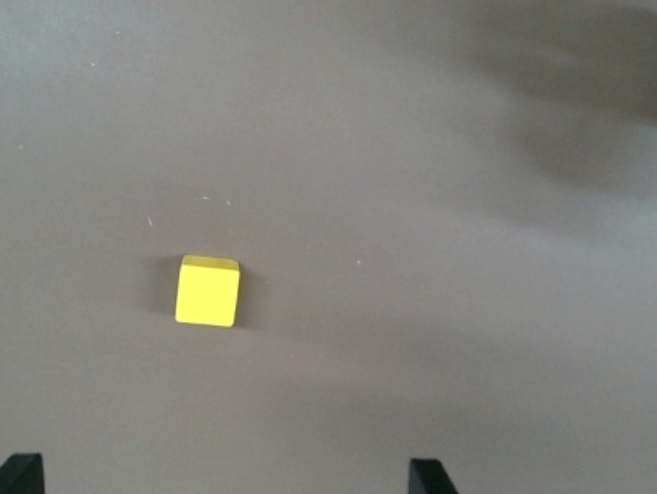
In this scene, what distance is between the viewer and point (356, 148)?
561mm

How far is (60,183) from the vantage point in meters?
0.53

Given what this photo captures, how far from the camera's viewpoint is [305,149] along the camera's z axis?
555 millimetres

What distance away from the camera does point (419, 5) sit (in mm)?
548

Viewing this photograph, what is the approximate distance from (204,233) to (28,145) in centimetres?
17.2

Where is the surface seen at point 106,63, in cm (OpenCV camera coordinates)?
(-19.1, -15.8, 51.9)

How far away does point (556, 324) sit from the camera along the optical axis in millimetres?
615

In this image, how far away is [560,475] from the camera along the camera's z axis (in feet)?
2.11

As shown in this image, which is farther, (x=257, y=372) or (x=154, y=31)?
(x=257, y=372)

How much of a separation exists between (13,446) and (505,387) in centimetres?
47.6

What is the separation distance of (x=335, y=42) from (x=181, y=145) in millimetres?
162

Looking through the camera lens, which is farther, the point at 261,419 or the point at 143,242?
the point at 261,419

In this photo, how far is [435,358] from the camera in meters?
0.60

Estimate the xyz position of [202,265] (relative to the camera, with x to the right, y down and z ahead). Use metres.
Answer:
(-0.107, 0.016, 0.521)

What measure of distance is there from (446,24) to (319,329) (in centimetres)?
29.6

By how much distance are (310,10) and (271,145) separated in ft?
0.39

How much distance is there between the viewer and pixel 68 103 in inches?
20.44

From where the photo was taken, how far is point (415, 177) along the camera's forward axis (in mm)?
573

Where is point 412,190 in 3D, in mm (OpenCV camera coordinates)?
(75, -52, 574)

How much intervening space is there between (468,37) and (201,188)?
0.27 metres

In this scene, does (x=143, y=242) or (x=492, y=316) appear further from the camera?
(x=492, y=316)
